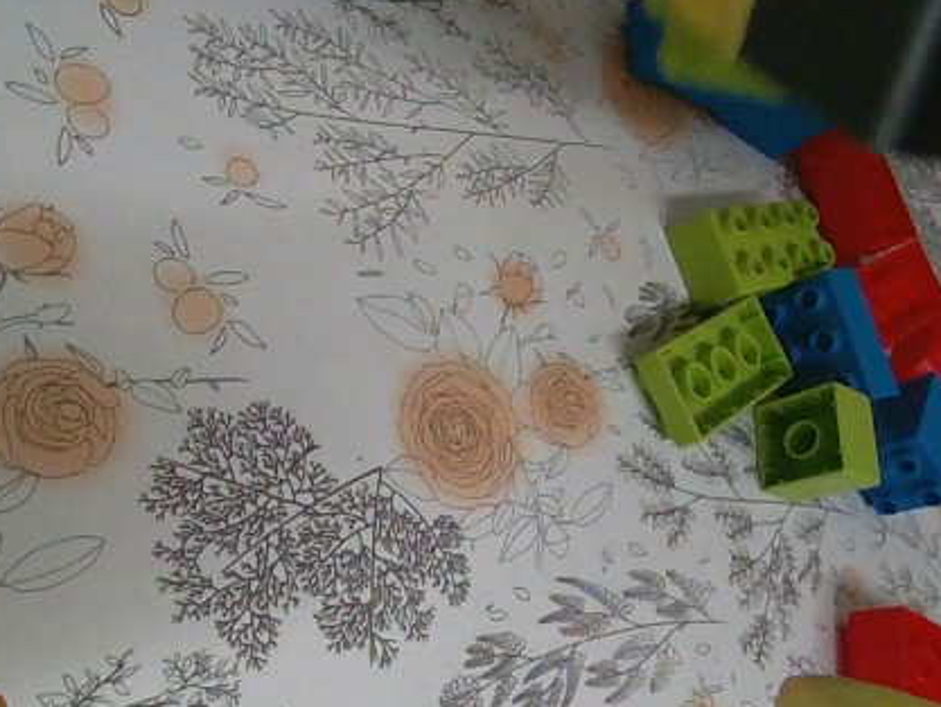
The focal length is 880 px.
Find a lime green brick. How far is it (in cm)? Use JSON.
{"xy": [815, 430], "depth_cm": 28.8}
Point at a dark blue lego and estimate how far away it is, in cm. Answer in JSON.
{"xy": [777, 129], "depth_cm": 35.2}
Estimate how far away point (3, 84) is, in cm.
19.9
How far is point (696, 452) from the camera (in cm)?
28.7
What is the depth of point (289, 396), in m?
0.215
